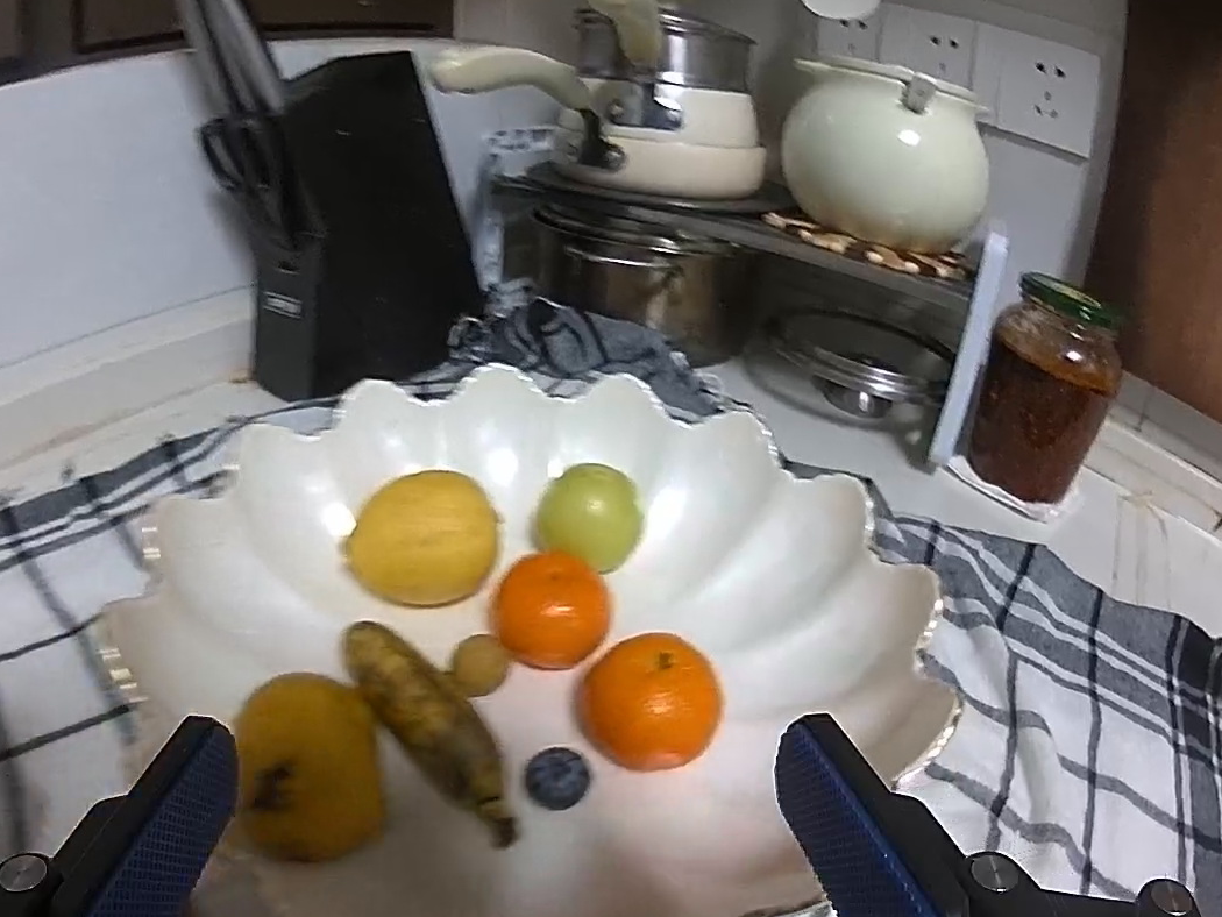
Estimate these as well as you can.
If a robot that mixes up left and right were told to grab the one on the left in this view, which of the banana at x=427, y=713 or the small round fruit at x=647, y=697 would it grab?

the small round fruit

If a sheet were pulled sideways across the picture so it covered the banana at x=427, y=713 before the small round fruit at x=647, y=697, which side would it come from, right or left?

left

